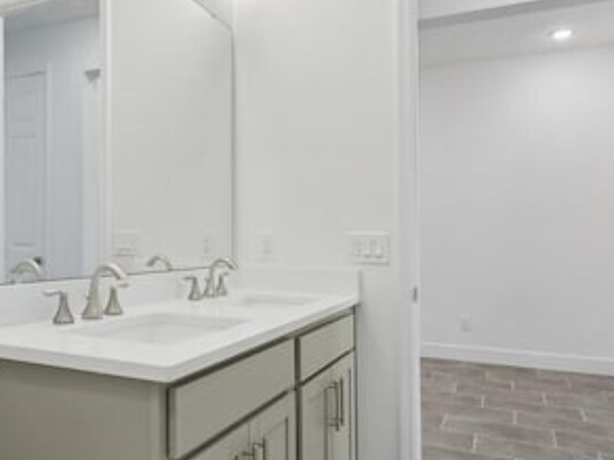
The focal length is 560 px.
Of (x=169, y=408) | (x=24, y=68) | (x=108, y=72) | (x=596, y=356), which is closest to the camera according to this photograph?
(x=169, y=408)

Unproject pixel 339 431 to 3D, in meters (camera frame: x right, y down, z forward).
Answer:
(0.09, 0.68, 1.91)

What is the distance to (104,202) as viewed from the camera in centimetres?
166

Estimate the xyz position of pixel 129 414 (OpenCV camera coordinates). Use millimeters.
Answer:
(-333, 341, 987)

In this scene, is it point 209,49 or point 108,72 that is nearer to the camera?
point 108,72

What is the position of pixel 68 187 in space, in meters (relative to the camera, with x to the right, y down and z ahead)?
(-0.69, -0.12, 1.52)

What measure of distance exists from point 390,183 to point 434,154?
280 centimetres

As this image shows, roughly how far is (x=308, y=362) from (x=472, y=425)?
1.90m

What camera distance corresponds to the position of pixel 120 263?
1.72m

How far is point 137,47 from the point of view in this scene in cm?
184

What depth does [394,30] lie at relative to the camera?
6.88ft

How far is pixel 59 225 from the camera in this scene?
147cm

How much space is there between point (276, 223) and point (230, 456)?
3.98 ft

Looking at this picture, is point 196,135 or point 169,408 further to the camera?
point 196,135

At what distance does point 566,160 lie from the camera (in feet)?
14.5

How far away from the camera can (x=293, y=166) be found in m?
2.26

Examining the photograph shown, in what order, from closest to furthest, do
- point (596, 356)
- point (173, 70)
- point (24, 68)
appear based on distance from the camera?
point (24, 68), point (173, 70), point (596, 356)

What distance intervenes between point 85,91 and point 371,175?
3.51ft

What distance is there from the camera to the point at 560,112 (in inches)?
175

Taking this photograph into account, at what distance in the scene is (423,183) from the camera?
486cm

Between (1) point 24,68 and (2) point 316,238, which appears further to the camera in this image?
(2) point 316,238

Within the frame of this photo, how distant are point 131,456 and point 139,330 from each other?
23.4 inches

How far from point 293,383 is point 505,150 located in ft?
11.7
